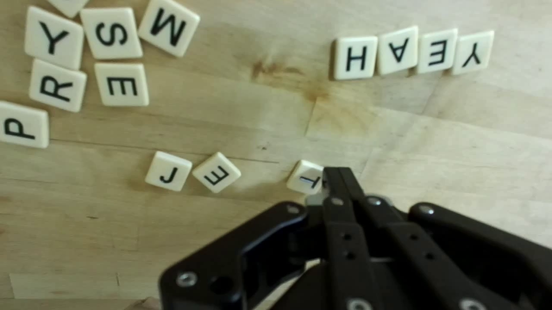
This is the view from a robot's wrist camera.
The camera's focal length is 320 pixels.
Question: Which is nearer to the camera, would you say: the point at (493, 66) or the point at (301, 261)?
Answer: Pretty sure it's the point at (301, 261).

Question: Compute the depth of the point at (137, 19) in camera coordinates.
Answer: I'd estimate 12.5 centimeters.

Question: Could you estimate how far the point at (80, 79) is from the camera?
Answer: That's 13.1 centimeters.

